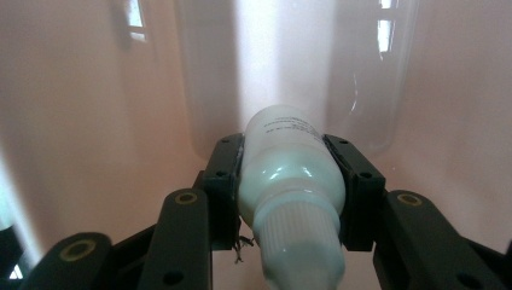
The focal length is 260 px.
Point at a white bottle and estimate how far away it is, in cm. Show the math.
Position in the image: (292, 185)
Endpoints: (239, 196), (343, 198)
Apparent span = sqrt((343 - 239)**2 + (198 - 196)**2) = 104 px
Actual span ~ 3.0 cm
Distance = focal length * actual span / apparent span = 260 * 3.0 / 104 = 7.5 cm
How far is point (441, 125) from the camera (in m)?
0.150
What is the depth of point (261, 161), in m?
0.077
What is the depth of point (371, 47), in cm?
16.1
